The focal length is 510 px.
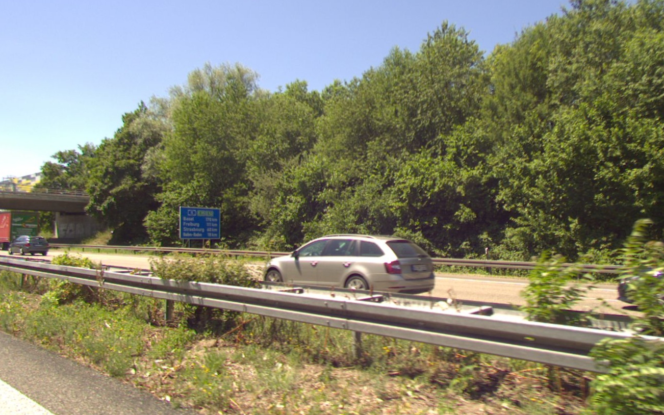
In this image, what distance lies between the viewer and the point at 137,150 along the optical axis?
215ft

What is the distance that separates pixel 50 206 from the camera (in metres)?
70.0

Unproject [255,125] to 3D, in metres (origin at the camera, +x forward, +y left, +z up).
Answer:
(50.82, 7.51, 7.87)

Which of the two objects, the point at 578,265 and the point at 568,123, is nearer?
the point at 578,265

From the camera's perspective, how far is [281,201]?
131ft

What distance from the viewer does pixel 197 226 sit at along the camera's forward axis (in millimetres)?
45152

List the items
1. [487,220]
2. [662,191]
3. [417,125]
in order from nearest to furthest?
[662,191] → [487,220] → [417,125]

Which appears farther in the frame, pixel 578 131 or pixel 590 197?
pixel 578 131

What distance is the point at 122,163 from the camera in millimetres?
63519

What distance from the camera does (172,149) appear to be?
55.2 m

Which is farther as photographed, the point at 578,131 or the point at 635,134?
the point at 578,131

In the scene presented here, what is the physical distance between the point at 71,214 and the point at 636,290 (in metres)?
84.1

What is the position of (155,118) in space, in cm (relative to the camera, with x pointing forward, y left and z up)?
(6837, 2316, 1132)

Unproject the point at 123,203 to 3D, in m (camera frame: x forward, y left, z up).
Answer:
(63.42, 25.42, 0.48)

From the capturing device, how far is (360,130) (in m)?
39.0

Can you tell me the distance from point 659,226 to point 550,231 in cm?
491

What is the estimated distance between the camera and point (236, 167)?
1960 inches

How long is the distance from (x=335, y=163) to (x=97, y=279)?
32.3 m

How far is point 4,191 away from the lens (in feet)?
219

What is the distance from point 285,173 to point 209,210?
7.65m

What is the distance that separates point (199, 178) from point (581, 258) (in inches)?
1985

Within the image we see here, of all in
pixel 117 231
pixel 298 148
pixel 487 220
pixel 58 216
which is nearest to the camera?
pixel 487 220

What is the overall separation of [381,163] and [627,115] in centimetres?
1547
